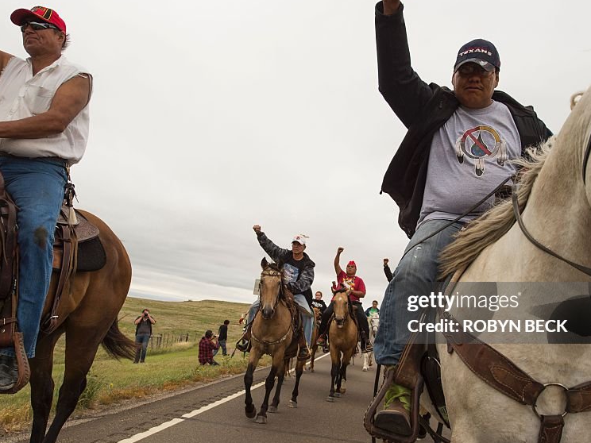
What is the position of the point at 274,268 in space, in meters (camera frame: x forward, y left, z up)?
(9.04, 0.42, -0.97)

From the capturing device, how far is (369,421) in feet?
8.31

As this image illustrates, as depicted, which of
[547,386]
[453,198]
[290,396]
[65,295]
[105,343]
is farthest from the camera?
[290,396]

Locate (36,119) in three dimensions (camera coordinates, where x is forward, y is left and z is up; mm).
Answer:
(3015, 1719, 681)

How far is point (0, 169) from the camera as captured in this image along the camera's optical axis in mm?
3167

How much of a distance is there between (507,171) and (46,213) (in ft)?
10.0

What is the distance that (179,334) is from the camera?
4377 centimetres

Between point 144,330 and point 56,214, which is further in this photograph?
point 144,330

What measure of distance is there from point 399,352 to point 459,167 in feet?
4.17

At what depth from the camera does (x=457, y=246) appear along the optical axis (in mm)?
2507

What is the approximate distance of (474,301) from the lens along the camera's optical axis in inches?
85.3

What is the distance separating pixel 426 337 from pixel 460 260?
0.48 meters

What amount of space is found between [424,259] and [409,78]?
47.7 inches

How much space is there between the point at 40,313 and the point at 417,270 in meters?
2.40

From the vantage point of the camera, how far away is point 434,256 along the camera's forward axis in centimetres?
267

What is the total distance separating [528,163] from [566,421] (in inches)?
50.4

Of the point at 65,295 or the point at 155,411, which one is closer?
the point at 65,295

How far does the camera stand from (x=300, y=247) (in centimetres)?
1068

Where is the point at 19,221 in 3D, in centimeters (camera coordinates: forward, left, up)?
(285, 173, 0)

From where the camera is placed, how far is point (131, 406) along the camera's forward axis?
7703mm

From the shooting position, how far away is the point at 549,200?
193 centimetres

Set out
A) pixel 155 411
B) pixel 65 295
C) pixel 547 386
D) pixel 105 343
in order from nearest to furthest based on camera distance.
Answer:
pixel 547 386 < pixel 65 295 < pixel 105 343 < pixel 155 411
